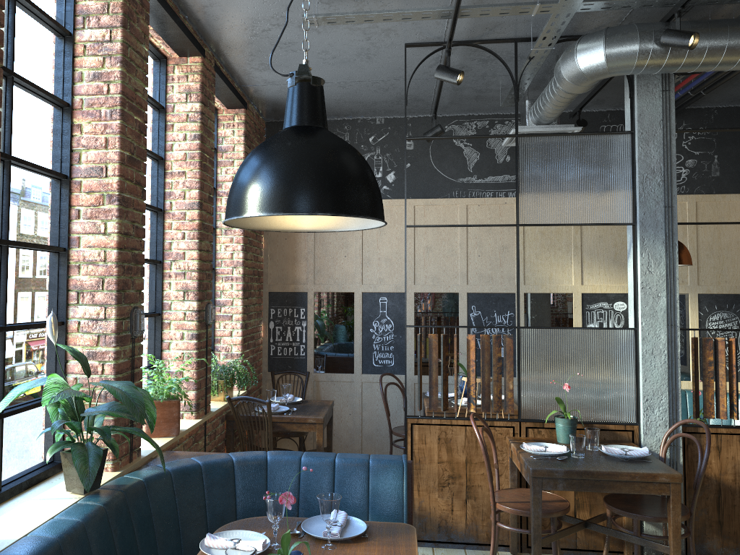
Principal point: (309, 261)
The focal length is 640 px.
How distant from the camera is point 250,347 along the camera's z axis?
5.60 m

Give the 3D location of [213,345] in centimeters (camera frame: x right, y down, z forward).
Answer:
(-80, 71, 535)

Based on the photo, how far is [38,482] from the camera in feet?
8.97

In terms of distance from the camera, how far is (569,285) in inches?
227

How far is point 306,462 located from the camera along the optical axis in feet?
10.4

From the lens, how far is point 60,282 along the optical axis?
2.97 m

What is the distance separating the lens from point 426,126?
19.8 feet

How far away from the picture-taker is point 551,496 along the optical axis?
3.75 metres

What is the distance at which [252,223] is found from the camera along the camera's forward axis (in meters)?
2.23

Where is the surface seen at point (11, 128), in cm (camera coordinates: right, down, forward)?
(-120, -53, 258)

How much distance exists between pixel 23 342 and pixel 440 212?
4141 millimetres

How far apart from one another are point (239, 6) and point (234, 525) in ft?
9.26

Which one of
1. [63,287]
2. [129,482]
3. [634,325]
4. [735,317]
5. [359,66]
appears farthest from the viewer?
[735,317]

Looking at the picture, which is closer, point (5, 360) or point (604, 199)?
point (5, 360)

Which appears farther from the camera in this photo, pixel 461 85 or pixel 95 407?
pixel 461 85

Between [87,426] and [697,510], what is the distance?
365 cm

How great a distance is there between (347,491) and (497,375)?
4.94 feet

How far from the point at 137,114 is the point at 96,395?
1.37 meters

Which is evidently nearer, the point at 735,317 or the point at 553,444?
the point at 553,444

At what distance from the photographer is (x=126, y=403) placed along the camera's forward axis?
2.44 meters

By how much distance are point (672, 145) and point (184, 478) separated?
350 cm

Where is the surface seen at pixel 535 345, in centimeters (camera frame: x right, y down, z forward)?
(146, 54, 412)

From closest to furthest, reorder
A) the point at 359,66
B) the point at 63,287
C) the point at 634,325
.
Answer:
the point at 63,287 → the point at 634,325 → the point at 359,66
